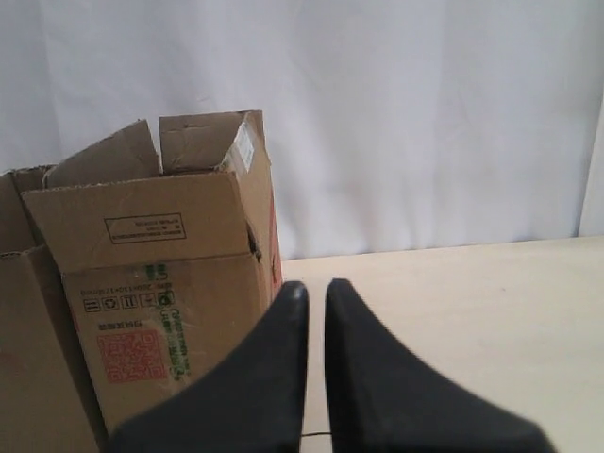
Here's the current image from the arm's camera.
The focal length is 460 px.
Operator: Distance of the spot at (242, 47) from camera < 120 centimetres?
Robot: yes
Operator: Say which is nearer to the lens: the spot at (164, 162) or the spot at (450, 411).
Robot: the spot at (450, 411)
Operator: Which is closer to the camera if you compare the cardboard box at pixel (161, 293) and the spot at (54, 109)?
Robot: the cardboard box at pixel (161, 293)
